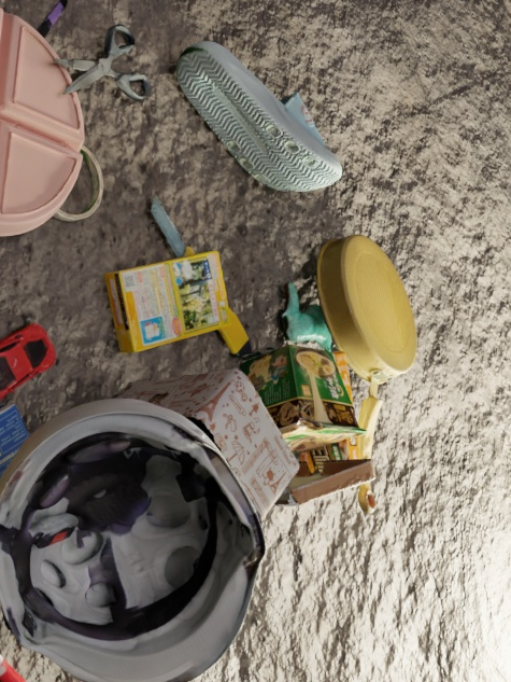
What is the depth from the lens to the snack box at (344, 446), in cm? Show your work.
Edges: (345, 353), (308, 474)
True size across the view ≈ 15.3 cm
Apparent size = √((345 − 308)² + (474 − 353)²) = 127 px
Focal length ≈ 990 px
Distance from the camera = focal length × true size ÷ apparent size = 990 × 15.3 ÷ 127 = 119.3 cm
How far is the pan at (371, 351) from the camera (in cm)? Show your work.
Edges: (322, 245), (371, 456)
True size across the view ≈ 27.6 cm
Apparent size = √((371 − 322)² + (456 − 245)²) = 217 px
Distance from the camera = focal length × true size ÷ apparent size = 990 × 27.6 ÷ 217 = 125.9 cm
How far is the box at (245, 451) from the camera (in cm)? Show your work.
Edges: (118, 395), (374, 475)
True size across the view ≈ 27.2 cm
Apparent size = √((374 − 118)² + (475 − 395)²) = 268 px
Distance from the camera = focal length × true size ÷ apparent size = 990 × 27.2 ÷ 268 = 100.5 cm
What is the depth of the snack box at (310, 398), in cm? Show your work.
Edges: (283, 345), (337, 443)
True size across the view ≈ 12.9 cm
Apparent size = √((337 − 283)² + (443 − 345)²) = 112 px
Distance from the camera = focal length × true size ÷ apparent size = 990 × 12.9 ÷ 112 = 114.0 cm
